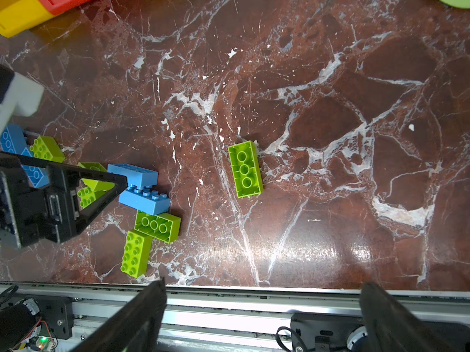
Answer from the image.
[request] Seen from the camera, does reaching the green brick at (245, 165) from its left put the hand between the studded blue brick at (149, 202) and the green brick at (245, 165)?
[reply] yes
[request] The gripper is over the studded blue brick at (149, 202) and must go to the green brick at (245, 165). Which way across the image should it move, left or right?
[reply] right
